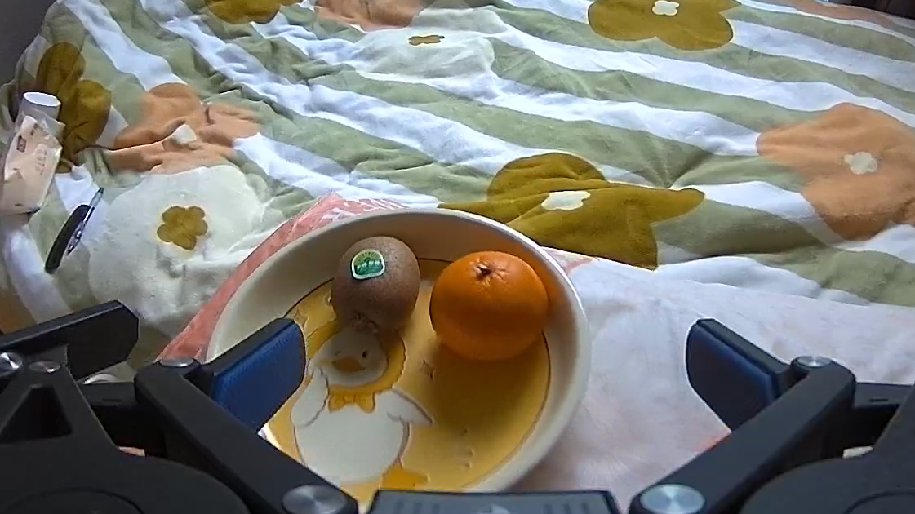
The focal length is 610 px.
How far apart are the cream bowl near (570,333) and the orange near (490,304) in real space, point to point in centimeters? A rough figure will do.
4 centimetres
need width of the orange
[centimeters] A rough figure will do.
6 centimetres
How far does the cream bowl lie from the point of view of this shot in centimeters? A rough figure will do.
30 centimetres
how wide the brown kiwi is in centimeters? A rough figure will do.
5 centimetres
